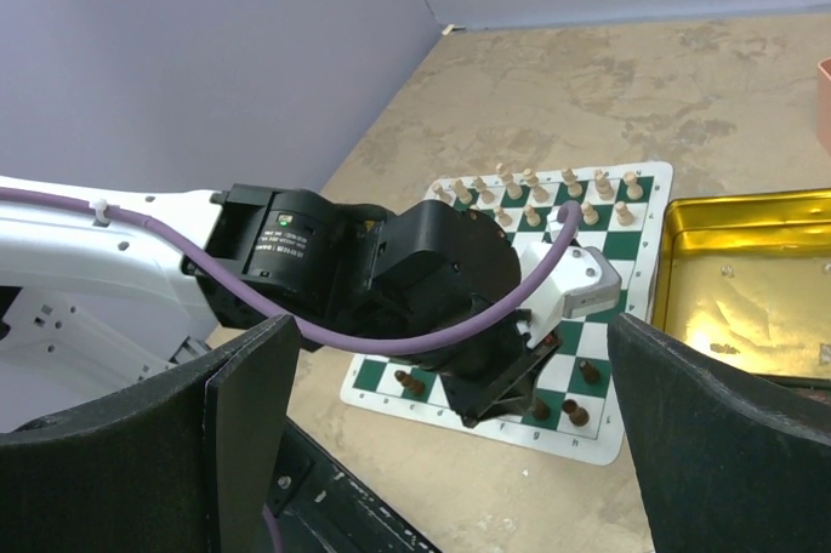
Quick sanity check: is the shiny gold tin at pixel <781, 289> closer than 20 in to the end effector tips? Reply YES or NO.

YES

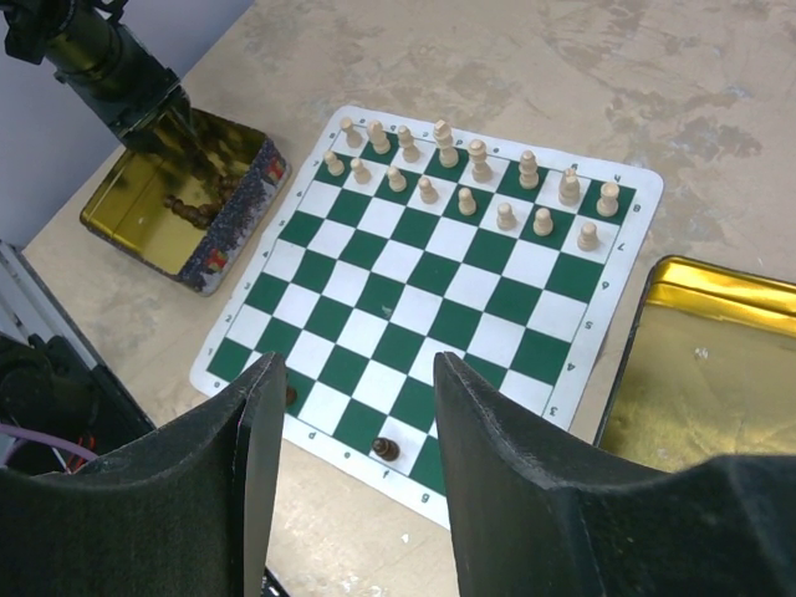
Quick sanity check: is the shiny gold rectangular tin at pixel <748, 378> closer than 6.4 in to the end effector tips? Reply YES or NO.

NO

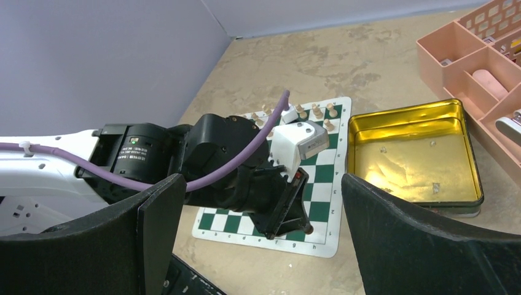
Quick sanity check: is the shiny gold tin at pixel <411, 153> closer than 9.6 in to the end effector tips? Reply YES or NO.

NO

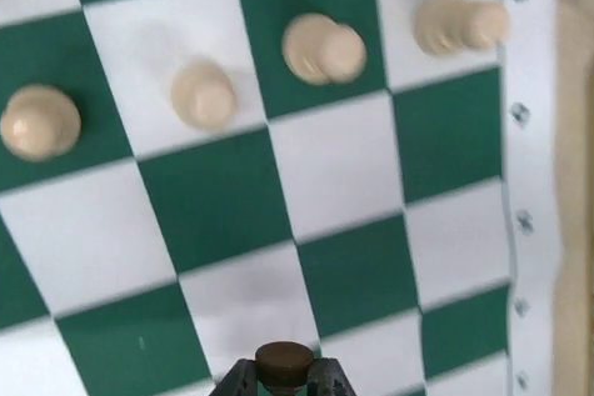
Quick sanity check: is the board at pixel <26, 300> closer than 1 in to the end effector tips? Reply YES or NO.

NO

